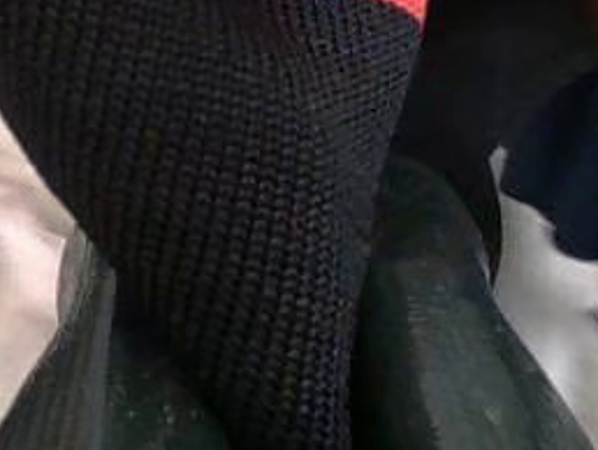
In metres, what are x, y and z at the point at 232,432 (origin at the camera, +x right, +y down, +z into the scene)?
(-0.004, 0.013, 0.060)

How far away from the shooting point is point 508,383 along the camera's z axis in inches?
2.38

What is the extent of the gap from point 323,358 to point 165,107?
0.061 feet

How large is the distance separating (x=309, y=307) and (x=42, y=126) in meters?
0.020

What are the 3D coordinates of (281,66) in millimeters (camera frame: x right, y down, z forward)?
(-1, -10, 62)

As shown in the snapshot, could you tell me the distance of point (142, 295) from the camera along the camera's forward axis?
0.060 metres

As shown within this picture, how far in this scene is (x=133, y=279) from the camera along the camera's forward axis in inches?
2.33

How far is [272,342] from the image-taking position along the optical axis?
58 mm

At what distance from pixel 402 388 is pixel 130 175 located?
0.021m

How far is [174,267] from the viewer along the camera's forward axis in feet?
0.190

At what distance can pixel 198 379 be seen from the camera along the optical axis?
0.059m

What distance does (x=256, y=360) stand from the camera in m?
0.058

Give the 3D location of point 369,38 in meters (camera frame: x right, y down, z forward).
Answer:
(0.005, -0.013, 0.067)

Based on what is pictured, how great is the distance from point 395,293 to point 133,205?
20 mm

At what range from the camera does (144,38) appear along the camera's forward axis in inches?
2.24

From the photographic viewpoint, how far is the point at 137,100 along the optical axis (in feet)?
0.186
